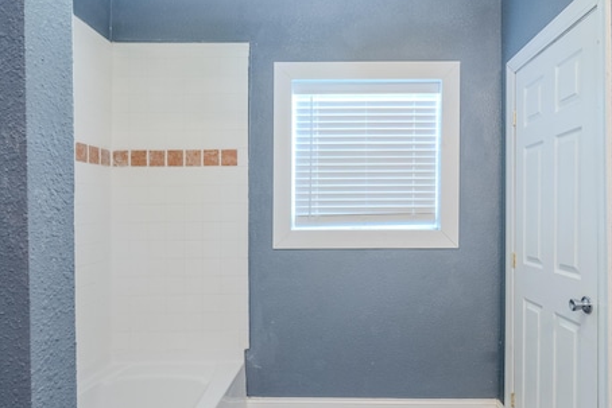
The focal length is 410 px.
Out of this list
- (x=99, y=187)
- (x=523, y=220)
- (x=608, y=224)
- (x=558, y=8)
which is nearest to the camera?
(x=608, y=224)

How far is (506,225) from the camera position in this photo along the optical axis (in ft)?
7.25

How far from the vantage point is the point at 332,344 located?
7.93 feet

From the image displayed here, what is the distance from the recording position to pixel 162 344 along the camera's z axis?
2481 mm

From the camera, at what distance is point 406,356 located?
2.37 meters

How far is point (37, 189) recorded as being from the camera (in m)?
0.57

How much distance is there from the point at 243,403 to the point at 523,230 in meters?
1.81

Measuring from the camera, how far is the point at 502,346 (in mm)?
2281

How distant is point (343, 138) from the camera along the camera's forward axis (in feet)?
8.09

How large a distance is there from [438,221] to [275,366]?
4.24ft

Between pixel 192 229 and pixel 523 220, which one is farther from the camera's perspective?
pixel 192 229

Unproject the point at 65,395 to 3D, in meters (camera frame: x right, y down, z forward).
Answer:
(-0.34, 0.28, 0.62)

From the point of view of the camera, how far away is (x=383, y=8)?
7.98 ft

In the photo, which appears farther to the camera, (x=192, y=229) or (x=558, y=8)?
(x=192, y=229)

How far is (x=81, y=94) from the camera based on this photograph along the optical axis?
2.24 metres

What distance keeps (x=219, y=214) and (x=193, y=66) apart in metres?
0.88

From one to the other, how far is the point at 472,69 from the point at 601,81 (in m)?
1.08

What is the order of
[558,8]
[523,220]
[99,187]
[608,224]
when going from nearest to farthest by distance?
[608,224], [558,8], [523,220], [99,187]

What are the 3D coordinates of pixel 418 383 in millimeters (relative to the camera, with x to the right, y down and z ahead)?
(667, 1058, 2355)

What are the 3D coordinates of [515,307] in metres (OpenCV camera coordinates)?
(1.12, 0.55, 2.09)

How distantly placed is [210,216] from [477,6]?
2.00m

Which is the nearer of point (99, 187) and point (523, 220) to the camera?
point (523, 220)

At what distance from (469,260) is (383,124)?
0.95 metres
